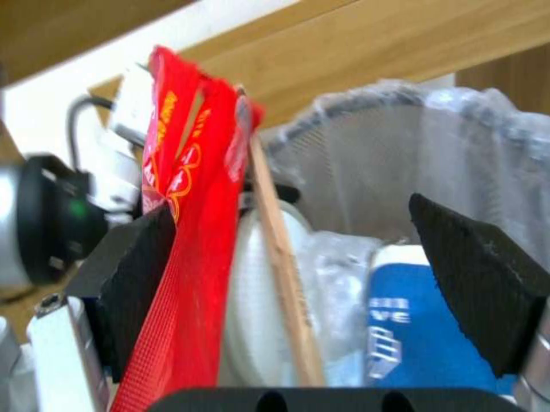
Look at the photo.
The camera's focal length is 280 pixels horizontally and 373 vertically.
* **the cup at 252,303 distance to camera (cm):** 17.1
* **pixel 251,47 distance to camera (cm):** 27.3
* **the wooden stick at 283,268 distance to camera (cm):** 15.9
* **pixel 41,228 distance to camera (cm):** 14.6
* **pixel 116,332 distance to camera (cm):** 7.6
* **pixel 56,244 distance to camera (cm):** 15.2
